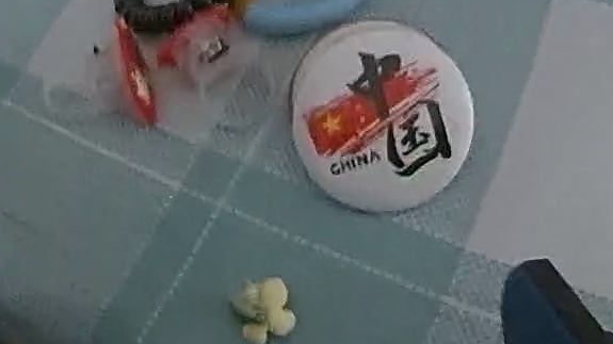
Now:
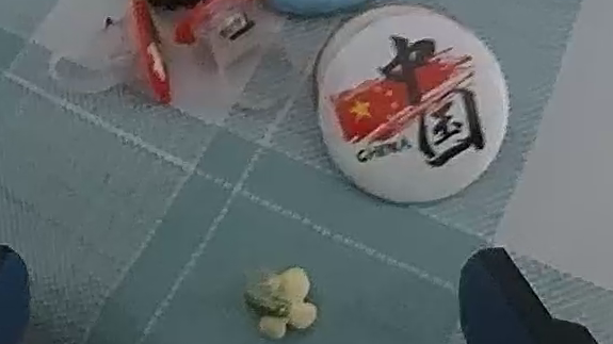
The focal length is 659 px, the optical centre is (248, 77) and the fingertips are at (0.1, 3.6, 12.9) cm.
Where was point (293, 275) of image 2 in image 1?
[271, 285]
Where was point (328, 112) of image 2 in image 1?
[302, 128]
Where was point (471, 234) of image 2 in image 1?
[442, 240]
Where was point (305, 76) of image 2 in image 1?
[282, 94]
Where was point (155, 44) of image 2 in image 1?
[139, 69]
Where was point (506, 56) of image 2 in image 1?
[472, 66]
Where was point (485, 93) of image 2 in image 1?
[450, 103]
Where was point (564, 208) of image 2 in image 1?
[536, 213]
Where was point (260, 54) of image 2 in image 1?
[239, 75]
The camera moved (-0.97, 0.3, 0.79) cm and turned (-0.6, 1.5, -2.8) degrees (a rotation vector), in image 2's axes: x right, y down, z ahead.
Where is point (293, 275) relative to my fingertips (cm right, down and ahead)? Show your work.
Match in image 1: (271, 285)
Lens distortion: small
Corrected for the turn = (271, 285) rotated by (0.6, -1.5, 2.8) degrees = (244, 278)
Parallax in x = 244 - 293 = -49 px
Pixels from centre = 244 - 248 = -4 px
Depth = (focal length * move right - pixels from centre * move ahead) / parallax = (659 * (-0.97) - (-4) * 0.79) / (-49) = (-639.23 - (-3.16)) / (-49) = -636.07 / (-49) = 13.0 cm
Right of the camera ~ 0.9 cm
Down from the camera ~ 4.1 cm
From the fingertips = (right, down, depth) - fingertips = (0.9, 4.1, 13.0) - (0.1, 3.6, 12.9) = (0.8, 0.5, 0.1) cm
If I closed now, would that point be between the fingertips? yes
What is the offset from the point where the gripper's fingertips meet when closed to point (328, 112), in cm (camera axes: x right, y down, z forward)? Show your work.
Match in image 1: (302, 128)
Lens distortion: small
Corrected for the turn = (302, 128) rotated by (0.6, -1.5, 2.8) degrees = (282, 123)
Parallax in x = 282 - 328 = -46 px
Pixels from centre = 282 - 248 = 34 px
Depth = (focal length * move right - pixels from centre * move ahead) / parallax = (659 * (-0.97) - 34 * 0.79) / (-46) = (-639.23 - 26.86) / (-46) = -666.09 / (-46) = 14.5 cm
Right of the camera = (x - centre x) * depth / focal length = (328 - 248) * 14.5 / 659 = 1.8 cm
Down from the camera = (y - centre y) * depth / focal length = (112 - 77) * 14.5 / 659 = 0.8 cm
From the fingertips = (right, down, depth) - fingertips = (1.8, 0.8, 14.5) - (0.1, 3.6, 12.9) = (1.7, -2.8, 1.6) cm
If I closed now, would that point be between the fingertips? no
